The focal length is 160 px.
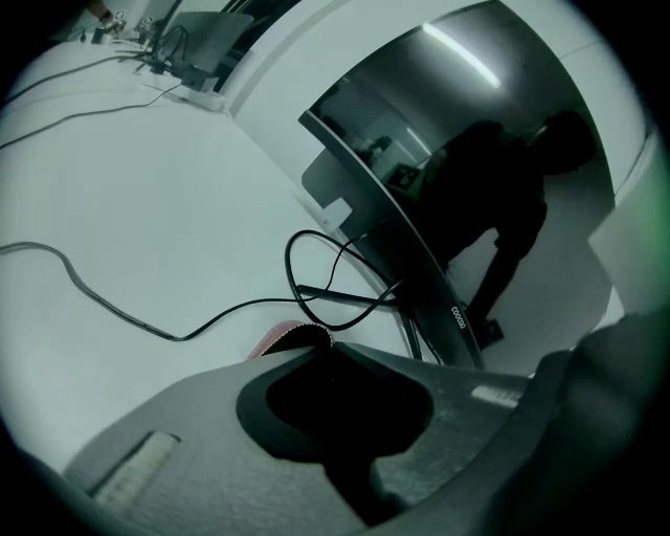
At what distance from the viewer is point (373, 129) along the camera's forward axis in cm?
12.5

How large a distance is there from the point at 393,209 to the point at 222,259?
0.547 ft

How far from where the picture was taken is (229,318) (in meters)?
0.10

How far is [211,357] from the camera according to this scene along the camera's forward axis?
7.5cm

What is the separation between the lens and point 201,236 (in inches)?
4.31

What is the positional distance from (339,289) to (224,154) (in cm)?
26.7

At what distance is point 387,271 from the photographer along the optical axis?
0.28 metres

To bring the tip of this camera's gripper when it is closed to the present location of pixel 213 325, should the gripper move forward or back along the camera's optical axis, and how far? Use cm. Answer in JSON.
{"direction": "back", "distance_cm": 2.4}

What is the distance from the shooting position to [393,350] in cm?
22.3

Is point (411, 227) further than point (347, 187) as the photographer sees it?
No

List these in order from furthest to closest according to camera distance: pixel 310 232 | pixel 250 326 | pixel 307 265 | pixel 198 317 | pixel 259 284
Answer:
pixel 310 232 → pixel 307 265 → pixel 259 284 → pixel 250 326 → pixel 198 317

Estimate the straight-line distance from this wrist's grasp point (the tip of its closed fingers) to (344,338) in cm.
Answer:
6.2

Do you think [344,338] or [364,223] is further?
[364,223]

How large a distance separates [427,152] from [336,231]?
0.19 m

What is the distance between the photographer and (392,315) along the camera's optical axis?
0.924ft

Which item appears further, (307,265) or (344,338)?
(307,265)

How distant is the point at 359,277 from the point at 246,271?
0.18 metres

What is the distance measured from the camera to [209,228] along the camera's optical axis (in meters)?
0.12

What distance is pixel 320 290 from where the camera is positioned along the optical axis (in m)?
0.17

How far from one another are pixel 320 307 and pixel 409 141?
7.53 inches

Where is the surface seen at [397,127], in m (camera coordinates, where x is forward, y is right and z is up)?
(0.117, 0.062, 0.135)

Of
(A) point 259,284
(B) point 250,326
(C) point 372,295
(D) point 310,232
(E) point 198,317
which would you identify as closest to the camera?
(E) point 198,317

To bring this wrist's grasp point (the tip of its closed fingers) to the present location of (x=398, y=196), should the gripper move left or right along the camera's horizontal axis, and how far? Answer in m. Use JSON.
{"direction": "right", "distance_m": 0.058}

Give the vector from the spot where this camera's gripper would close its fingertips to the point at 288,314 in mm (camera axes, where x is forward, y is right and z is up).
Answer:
(24, -47, 11)

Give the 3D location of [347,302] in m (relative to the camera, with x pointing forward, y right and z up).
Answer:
(0.202, 0.018, -0.047)

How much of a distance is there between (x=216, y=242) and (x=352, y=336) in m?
0.17

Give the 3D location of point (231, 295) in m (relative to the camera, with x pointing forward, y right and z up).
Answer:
(0.107, -0.076, -0.022)
